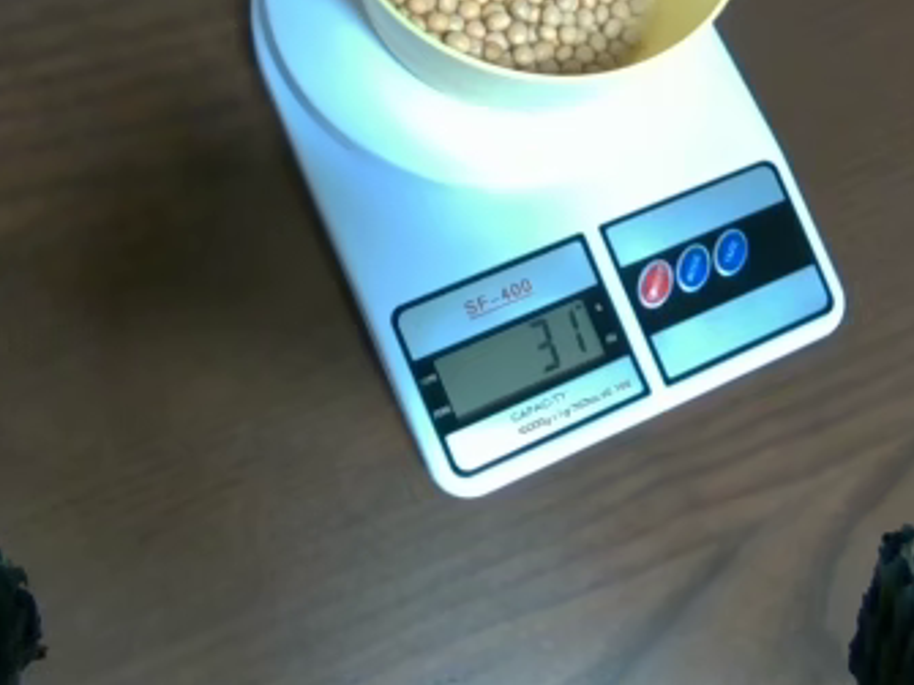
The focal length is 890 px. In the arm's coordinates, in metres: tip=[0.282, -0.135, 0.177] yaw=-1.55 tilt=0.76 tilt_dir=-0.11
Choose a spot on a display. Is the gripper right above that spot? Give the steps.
Display: pixel (549, 345)
Where the gripper would land: (372, 577)
Offset right in the image: about 0.051 m
Offset up in the image: about 0.070 m
Image right, in the arm's axes = (cos(yaw), sin(yaw)) = (cos(-1.55), sin(-1.55)) = (0.021, -1.000)
Image up, in the arm's axes = (-sin(yaw), cos(yaw)) = (1.000, 0.021)
Move = offset right * image right + offset up * image up = 0.051 * (0.021, -1.000) + 0.070 * (1.000, 0.021) = (0.071, -0.050) m
New position = tip + move = (0.282, -0.135) + (0.071, -0.050) = (0.353, -0.185) m
Distance to move = sqrt(0.071^2 + (-0.050)^2) = 0.087 m
Lined up (within 0.02 m)? 0.087 >= 0.02, so no
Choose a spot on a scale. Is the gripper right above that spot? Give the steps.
Scale: pixel (582, 249)
Where the gripper would land: (372, 577)
Offset right in the image: about 0.062 m
Offset up in the image: about 0.101 m
Image right, in the arm's axes = (cos(yaw), sin(yaw)) = (cos(-1.55), sin(-1.55)) = (0.021, -1.000)
Image up, in the arm's axes = (-sin(yaw), cos(yaw)) = (1.000, 0.021)
Move = offset right * image right + offset up * image up = 0.062 * (0.021, -1.000) + 0.101 * (1.000, 0.021) = (0.102, -0.060) m
New position = tip + move = (0.282, -0.135) + (0.102, -0.060) = (0.384, -0.195) m
Distance to move = sqrt(0.102^2 + (-0.060)^2) = 0.118 m
Lined up (within 0.02 m)? 0.118 >= 0.02, so no
